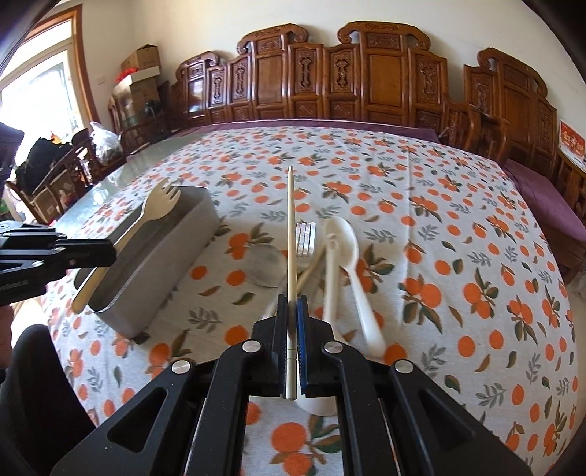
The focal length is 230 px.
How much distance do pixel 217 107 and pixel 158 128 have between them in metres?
0.61

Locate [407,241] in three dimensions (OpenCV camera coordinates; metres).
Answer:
(0.136, -0.006, 0.243)

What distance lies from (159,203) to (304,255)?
0.494 feet

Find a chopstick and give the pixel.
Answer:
(290, 227)

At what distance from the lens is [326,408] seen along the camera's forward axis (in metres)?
0.13

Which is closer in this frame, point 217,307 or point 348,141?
point 217,307

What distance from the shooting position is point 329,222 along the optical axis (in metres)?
0.25

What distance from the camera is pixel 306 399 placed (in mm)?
138

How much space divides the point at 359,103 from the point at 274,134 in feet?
2.48

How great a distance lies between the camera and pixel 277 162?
44.2 centimetres

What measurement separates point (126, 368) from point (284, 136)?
24.25 inches

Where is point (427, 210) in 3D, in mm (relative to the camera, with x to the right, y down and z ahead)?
(195, -52, 280)

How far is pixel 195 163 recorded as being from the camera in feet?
1.69

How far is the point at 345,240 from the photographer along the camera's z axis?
0.771 feet

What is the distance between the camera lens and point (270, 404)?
0.14 meters

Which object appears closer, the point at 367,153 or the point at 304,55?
the point at 367,153

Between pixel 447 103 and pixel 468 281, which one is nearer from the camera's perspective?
pixel 468 281

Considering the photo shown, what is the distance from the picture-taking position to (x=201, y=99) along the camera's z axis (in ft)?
4.66
